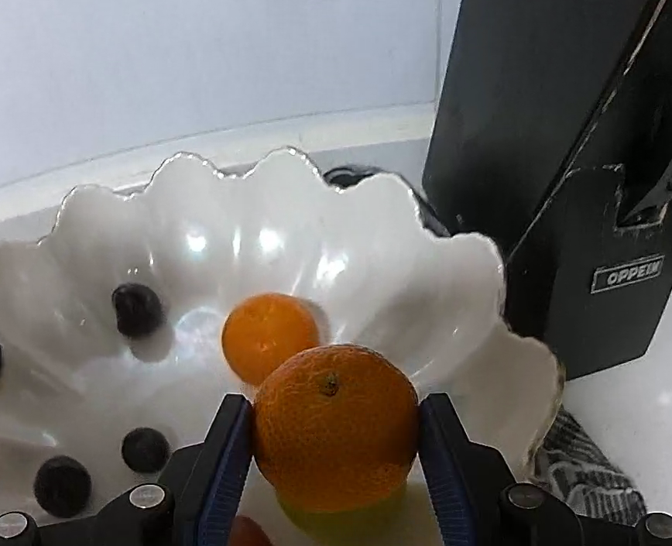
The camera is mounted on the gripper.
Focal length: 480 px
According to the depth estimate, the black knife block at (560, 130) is 5.5in from the camera.
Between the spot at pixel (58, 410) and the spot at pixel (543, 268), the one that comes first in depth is the spot at pixel (543, 268).
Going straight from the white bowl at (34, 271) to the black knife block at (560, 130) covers 10.3in.
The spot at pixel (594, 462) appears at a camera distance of 7.1in.
